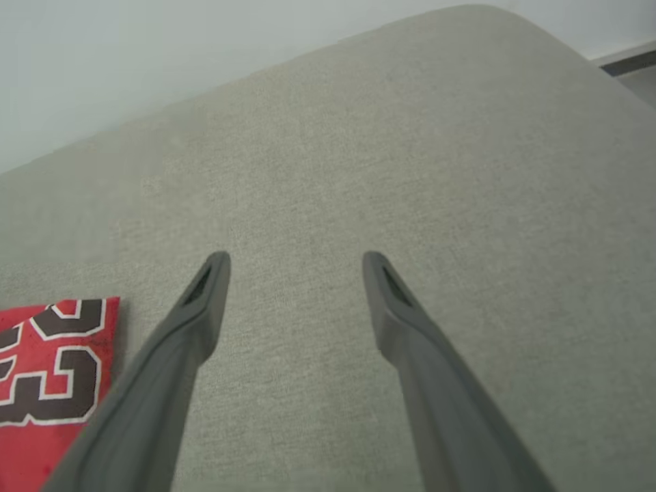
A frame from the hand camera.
Please report the distance between the lens and the surface at (329, 326). [cm] Tell me briefly.
I'd say 20.4 cm.
Is the surface at (611, 362) further away from the camera than the surface at (79, 94)? Write 1 for yes and 0 for no.
0
Quick one: depth of the surface at (428, 440) (cm)? Tell me briefly.
That's 6.7 cm.
the surface at (59, 187) further than 18 cm from cam
Write 1 for yes and 0 for no.
1
What's the distance to the surface at (155, 312) from the camera position (cm)? Tell me briefly.
The depth is 22.5 cm.
Tell me how far into the scene the surface at (550, 266) sits, measured from the camera. [cm] Tell me briefly.
I'd estimate 20.3 cm.
Between the surface at (329, 326) and the surface at (611, 362), what's the distance (cm)? Tell me briefly.
Close to 14.4 cm.
